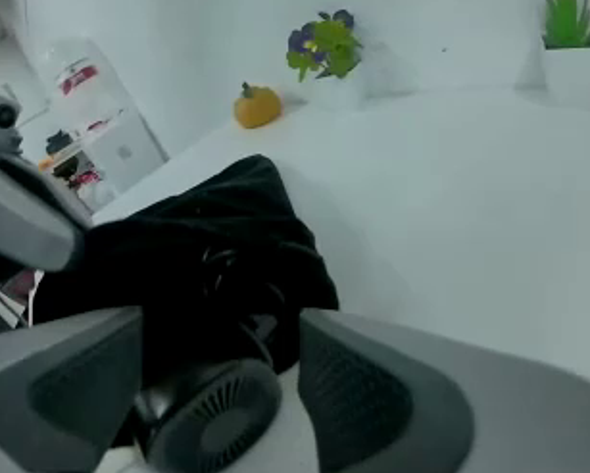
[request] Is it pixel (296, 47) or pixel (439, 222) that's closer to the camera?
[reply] Should be pixel (439, 222).
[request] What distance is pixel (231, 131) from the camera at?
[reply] Its depth is about 585 mm.
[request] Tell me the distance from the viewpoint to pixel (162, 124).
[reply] Maybe 1060 mm.
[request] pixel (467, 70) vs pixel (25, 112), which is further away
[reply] That would be pixel (25, 112).
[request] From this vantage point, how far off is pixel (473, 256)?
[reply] Roughly 203 mm from the viewpoint.
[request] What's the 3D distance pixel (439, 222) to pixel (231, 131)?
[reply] Close to 478 mm.
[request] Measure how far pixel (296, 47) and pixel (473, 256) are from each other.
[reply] roughly 374 mm
